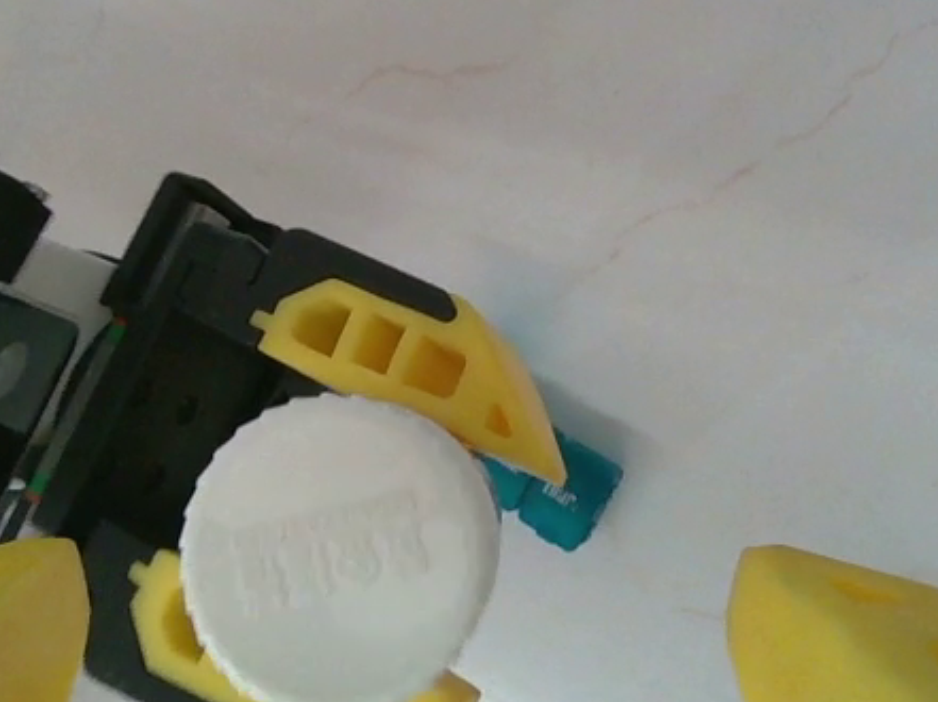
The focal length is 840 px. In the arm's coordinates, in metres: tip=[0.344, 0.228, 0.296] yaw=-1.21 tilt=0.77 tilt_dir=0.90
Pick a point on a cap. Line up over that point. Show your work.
Cap: at (341, 532)
Where the gripper would land: (453, 564)
Offset right in the image: about -0.013 m
Offset up in the image: about 0.004 m
Image right, in the arm's axes = (cos(yaw), sin(yaw)) = (cos(-1.21), sin(-1.21)) = (0.353, -0.936)
Image up, in the arm's axes = (-sin(yaw), cos(yaw)) = (0.936, 0.353)
Move = offset right * image right + offset up * image up = -0.013 * (0.353, -0.936) + 0.004 * (0.936, 0.353) = (-0.001, 0.014) m
Target = tip + move = (0.344, 0.228) + (-0.001, 0.014) = (0.343, 0.242) m
Length of the move = sqrt((-0.001)^2 + 0.014^2) = 0.014 m
Lined up before the move (within 0.02 m)? 0.014 < 0.02, so yes
